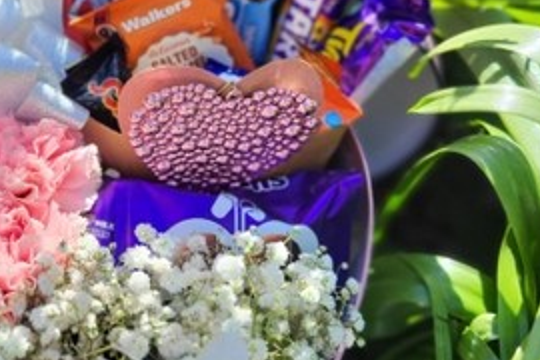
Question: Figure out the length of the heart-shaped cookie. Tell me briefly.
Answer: Roughly 0.084 metres.

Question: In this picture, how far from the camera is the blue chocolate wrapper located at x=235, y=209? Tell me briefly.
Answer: The camera is 0.871 metres from the blue chocolate wrapper located at x=235, y=209.

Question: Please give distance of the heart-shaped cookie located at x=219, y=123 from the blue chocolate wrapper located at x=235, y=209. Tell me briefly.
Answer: approx 0.038 metres

